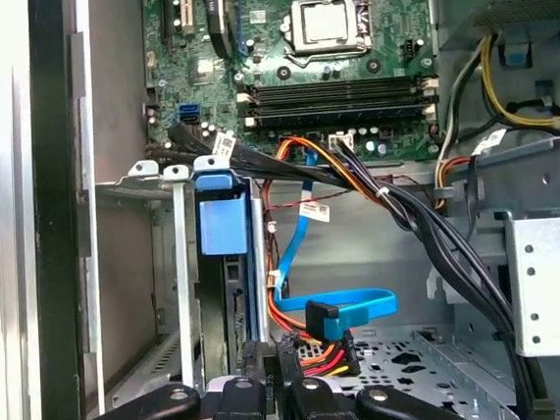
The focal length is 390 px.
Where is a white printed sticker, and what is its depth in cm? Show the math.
Pixel: (315, 210)
Opposite edges: (300, 207), (329, 214)
Size in the image = sqrt((329 - 300)^2 + (214 - 207)^2) = 30 px
Real size ≈ 2.3 cm
Distance = focal length * real size / size in the image = 390 * 2.3 / 30 = 29.9 cm
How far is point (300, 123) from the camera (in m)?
0.312
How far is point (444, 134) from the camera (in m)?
0.314
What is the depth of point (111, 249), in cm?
25.5
